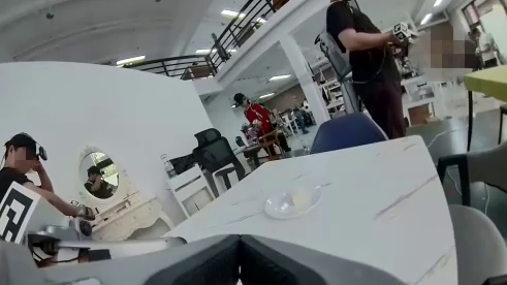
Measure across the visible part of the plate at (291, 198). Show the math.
Physical span ≈ 15.2 cm
Edge pixels: (265, 213), (321, 190)
Apparent span = √((321 − 265)² + (213 − 190)²) = 61 px
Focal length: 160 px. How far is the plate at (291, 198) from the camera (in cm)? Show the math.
Depth = focal length × physical span / apparent span = 160 × 15.2 / 61 = 39.9 cm
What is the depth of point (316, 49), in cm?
362.9
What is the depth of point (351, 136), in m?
0.706
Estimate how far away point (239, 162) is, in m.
1.821
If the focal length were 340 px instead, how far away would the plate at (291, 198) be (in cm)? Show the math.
Depth = focal length × physical span / apparent span = 340 × 15.2 / 61 = 84.7 cm
